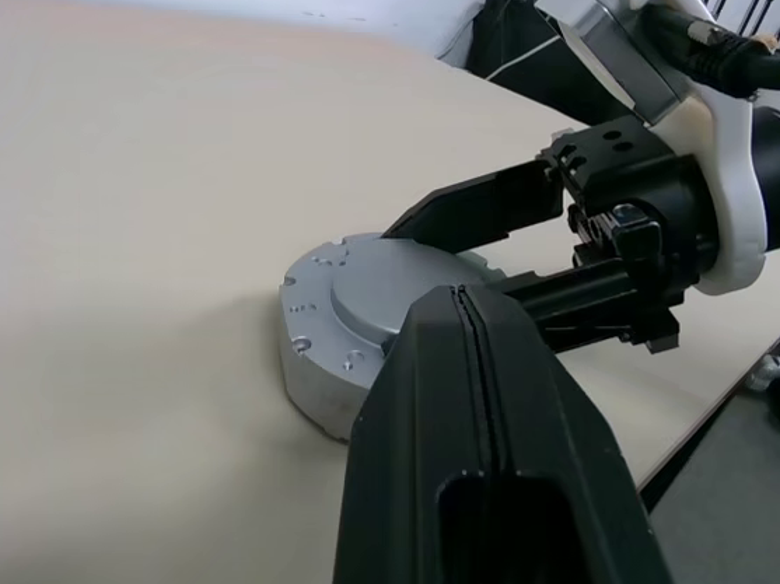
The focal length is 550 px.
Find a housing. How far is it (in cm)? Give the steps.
Location: (329, 318)
Opposite edges: (286, 388), (422, 245)
Size in pixels = sqrt((422 - 286)^2 + (388 - 245)^2) = 197 px
True size: about 7.2 cm
Depth = focal length * true size / size in pixels = 550 * 7.2 / 197 = 20.1 cm
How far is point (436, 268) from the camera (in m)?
0.204
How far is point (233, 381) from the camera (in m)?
0.191
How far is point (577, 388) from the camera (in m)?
0.068
